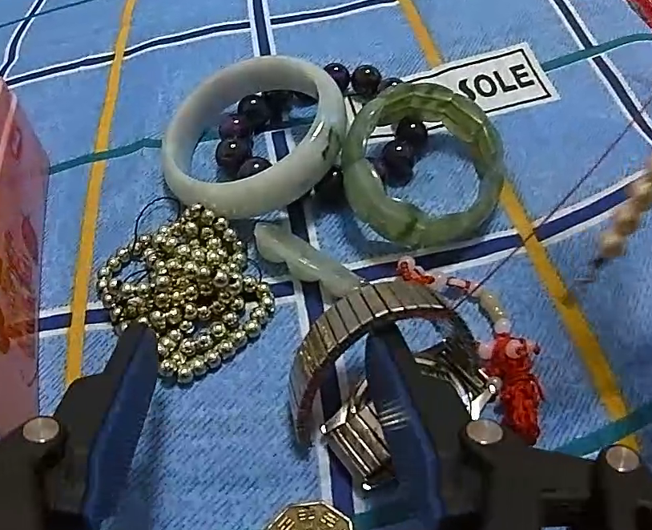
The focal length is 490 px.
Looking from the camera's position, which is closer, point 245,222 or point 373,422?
point 373,422

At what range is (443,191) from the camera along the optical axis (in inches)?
7.07

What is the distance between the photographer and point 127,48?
232 millimetres

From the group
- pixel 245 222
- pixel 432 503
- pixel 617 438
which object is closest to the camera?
pixel 432 503

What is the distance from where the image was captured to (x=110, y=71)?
223mm

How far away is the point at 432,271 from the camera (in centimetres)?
16.0

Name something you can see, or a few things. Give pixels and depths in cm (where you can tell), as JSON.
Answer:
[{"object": "pale jade bangle", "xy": [255, 145]}, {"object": "green bangle", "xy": [427, 169]}, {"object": "red charm", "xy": [515, 370], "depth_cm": 13.2}, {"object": "metal watch band", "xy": [341, 320]}, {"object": "jade pendant", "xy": [303, 257], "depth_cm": 15.8}]

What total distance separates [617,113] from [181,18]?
0.761 ft

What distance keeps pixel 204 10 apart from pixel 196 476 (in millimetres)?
240

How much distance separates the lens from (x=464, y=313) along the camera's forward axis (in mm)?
150

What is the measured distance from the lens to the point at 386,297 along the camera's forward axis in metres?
0.120

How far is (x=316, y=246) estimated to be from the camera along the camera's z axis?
16.8 cm

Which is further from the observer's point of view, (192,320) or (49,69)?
(49,69)

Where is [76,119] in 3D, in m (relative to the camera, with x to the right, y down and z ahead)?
(-0.118, -0.068, 0.206)

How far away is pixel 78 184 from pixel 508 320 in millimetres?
172

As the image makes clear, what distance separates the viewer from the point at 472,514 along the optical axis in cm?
7.1

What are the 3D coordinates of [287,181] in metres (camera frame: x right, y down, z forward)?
(-0.012, -0.027, 0.157)

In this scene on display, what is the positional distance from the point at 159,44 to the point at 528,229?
0.666 feet
